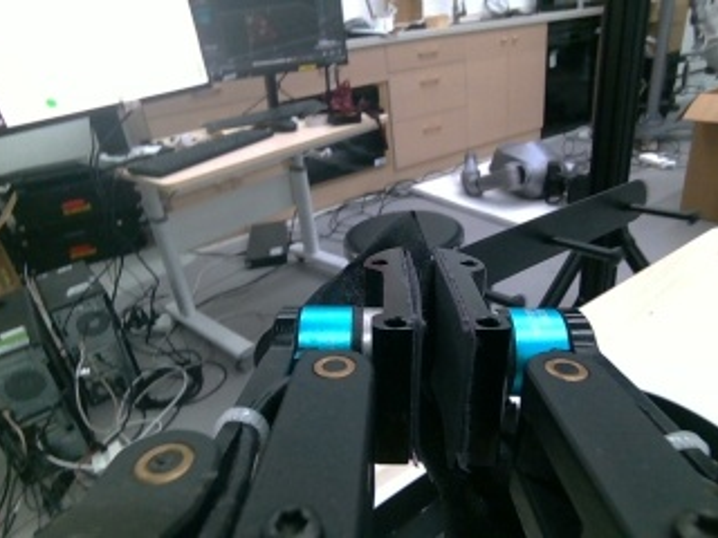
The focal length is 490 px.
further back: the point at x=173, y=346 or the point at x=514, y=108: The point at x=514, y=108.
viewer distance to the point at x=182, y=119: 7.2 feet.
est. distance the point at x=458, y=68 to the point at x=182, y=119: 5.4 feet.
the point at x=173, y=346 distance from the point at x=135, y=388: 0.8 feet.
proximity winner the point at x=135, y=388 vs the point at x=622, y=509: The point at x=622, y=509.
camera proximity the point at x=458, y=68 vs the point at x=198, y=158: The point at x=198, y=158.
3D dist the point at x=514, y=108 to the point at x=198, y=158: 8.5 feet.
